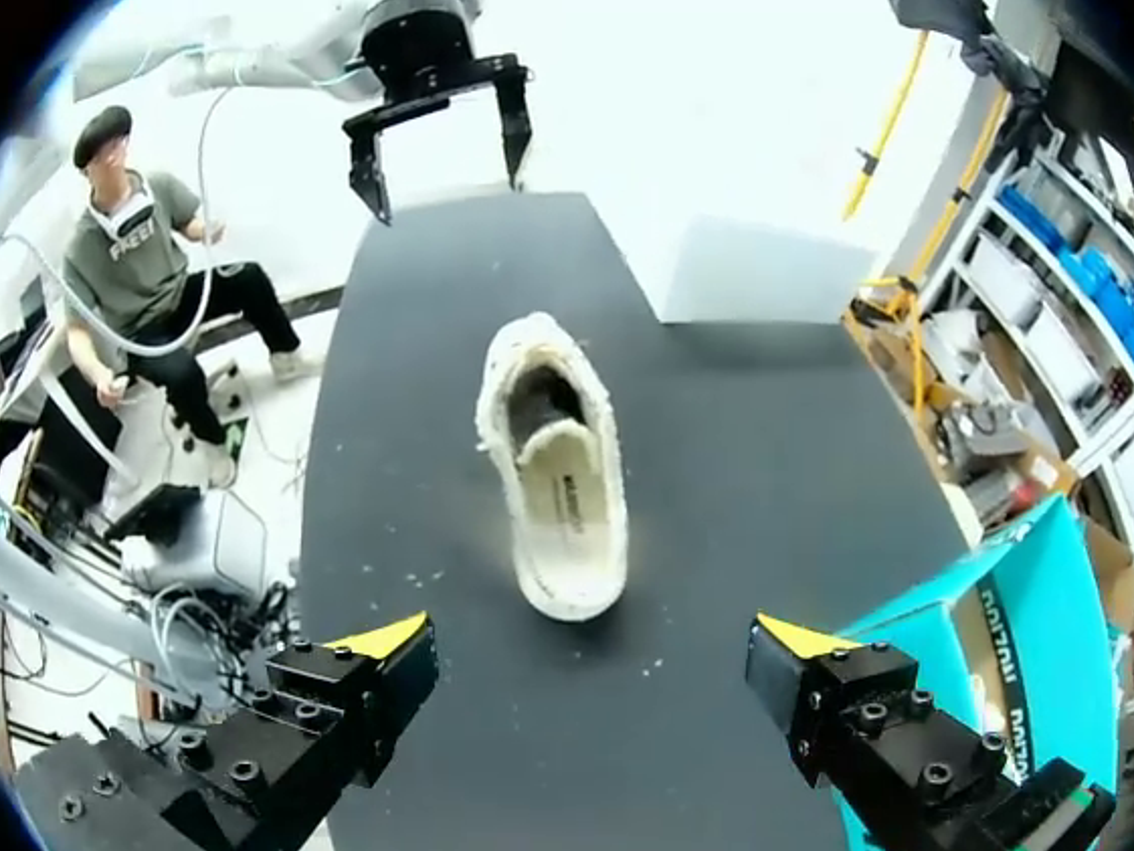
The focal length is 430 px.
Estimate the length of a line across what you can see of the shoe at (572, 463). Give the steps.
True size ~ 7.6 cm
Endpoints: (503, 481), (618, 452)
Size in pixels = sqrt((618 - 503)**2 + (481 - 452)**2) = 119 px
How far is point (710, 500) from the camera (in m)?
0.36
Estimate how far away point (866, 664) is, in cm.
6.6
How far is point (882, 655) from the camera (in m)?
0.07
